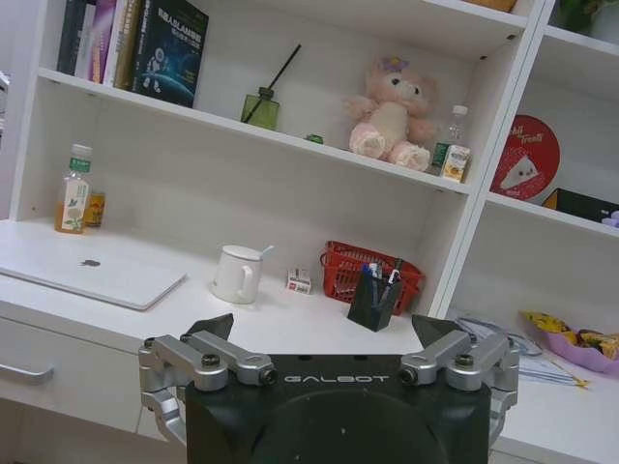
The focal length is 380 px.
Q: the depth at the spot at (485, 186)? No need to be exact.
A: About 80 centimetres
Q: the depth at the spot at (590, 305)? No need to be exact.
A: About 108 centimetres
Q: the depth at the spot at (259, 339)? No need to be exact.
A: About 62 centimetres
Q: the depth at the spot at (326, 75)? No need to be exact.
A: About 100 centimetres
